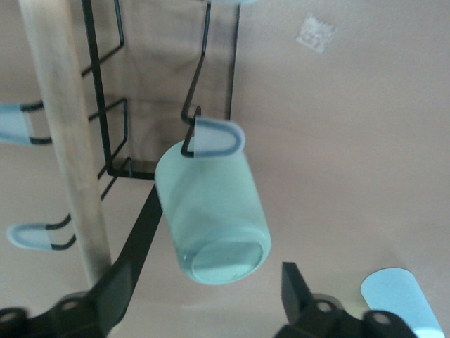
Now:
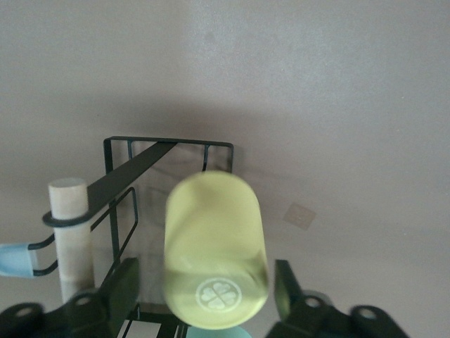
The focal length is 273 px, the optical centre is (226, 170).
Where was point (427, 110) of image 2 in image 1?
out of view
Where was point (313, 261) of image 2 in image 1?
[329, 96]
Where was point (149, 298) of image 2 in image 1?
[141, 154]
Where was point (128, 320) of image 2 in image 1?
[120, 182]
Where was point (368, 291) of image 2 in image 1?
[388, 132]
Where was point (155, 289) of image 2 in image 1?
[147, 142]
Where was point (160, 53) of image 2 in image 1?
out of view
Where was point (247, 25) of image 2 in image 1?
out of view
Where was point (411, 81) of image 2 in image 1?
out of view
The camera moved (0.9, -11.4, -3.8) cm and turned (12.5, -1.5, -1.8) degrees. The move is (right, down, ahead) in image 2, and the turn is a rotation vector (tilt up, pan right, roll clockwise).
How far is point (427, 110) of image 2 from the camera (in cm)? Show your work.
Match in image 1: out of view, so can't triangulate
Depth by eye ≈ 25.6 cm
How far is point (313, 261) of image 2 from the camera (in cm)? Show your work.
Match in image 1: (329, 96)
Lens distortion: small
Corrected for the turn = (329, 96) rotated by (-12.5, 1.5, 1.8) degrees = (335, 160)
Parallax in y = 160 − 261 = -101 px
Pixels from centre = 160 − 170 = -10 px
Depth = (focal length × move down − pixels from centre × move ahead) ÷ parallax = (273 × (-11.4) − (-10) × (-3.8)) ÷ (-101) = (-3112.2 − 38) ÷ (-101) = -3150.2 ÷ (-101) = 31.2 cm
